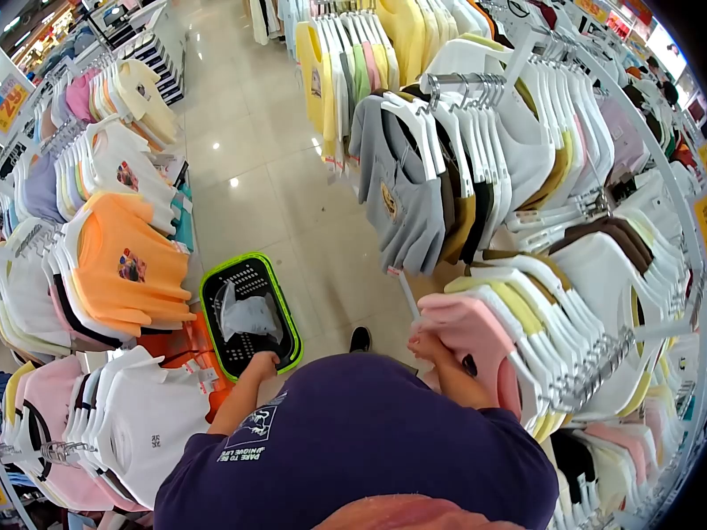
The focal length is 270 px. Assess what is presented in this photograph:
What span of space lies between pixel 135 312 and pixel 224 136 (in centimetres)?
163.5

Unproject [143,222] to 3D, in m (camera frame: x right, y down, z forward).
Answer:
(-0.762, -0.162, 0.765)

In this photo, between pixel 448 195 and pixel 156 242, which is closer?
pixel 448 195

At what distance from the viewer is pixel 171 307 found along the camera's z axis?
0.873 m

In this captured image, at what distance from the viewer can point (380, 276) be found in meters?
1.491

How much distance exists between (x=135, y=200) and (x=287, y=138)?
118.1cm

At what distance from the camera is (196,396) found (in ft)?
2.384

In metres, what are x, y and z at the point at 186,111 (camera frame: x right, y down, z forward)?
(-1.474, -1.430, 1.829)

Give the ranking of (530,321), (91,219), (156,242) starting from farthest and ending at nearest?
(156,242), (91,219), (530,321)

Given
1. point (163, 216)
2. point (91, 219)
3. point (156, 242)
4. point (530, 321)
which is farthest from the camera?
point (163, 216)

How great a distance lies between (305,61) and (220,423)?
3.779 feet

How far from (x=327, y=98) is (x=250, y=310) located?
37.81 inches

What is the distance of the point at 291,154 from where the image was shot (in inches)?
64.76

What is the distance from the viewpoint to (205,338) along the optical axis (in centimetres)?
116.6

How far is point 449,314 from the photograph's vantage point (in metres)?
0.566

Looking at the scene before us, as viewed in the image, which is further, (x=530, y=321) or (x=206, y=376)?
(x=206, y=376)

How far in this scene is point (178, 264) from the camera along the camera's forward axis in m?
0.981

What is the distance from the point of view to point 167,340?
98.8 centimetres

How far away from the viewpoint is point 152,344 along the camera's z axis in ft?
3.045

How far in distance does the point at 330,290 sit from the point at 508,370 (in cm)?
113.5

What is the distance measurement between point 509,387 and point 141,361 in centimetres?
87.9

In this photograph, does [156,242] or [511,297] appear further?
[156,242]

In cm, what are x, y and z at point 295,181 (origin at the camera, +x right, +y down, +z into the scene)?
(-35.2, -51.9, 159.0)
